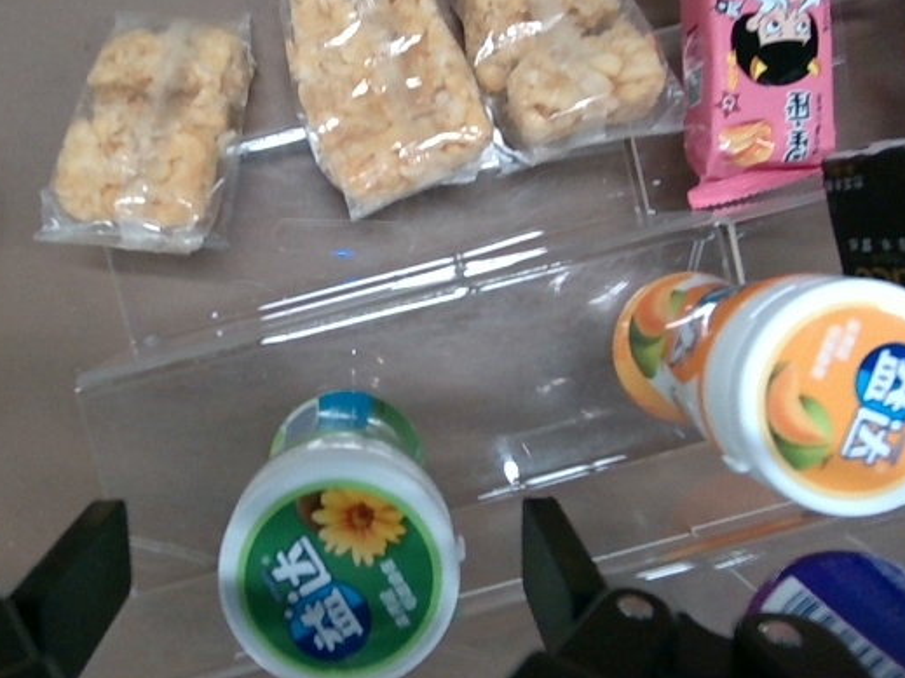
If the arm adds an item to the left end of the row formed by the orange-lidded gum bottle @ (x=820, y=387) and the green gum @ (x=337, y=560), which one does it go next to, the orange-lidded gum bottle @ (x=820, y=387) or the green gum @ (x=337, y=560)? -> the green gum
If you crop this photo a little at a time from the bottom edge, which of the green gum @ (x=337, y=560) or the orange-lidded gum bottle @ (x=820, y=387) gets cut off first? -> the green gum
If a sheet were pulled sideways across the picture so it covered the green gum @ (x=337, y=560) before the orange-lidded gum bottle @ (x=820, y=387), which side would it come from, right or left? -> left
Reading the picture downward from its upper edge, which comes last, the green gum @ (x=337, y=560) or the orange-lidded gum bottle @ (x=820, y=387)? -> the green gum
